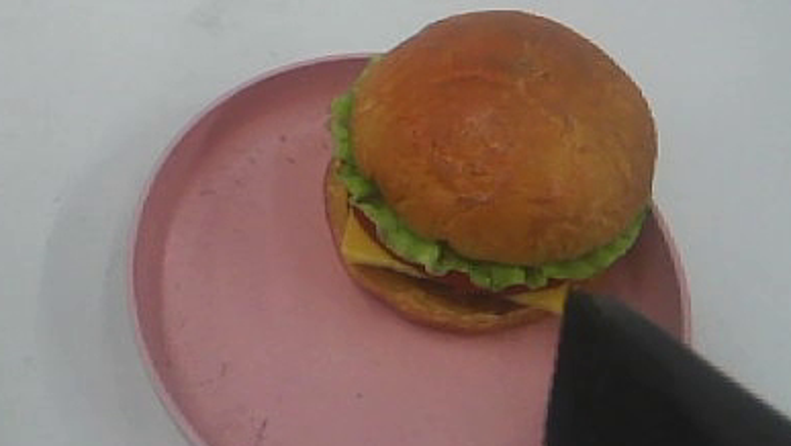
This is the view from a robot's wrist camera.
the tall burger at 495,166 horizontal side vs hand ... right
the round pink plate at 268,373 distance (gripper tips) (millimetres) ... 264
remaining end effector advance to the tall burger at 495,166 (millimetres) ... 198
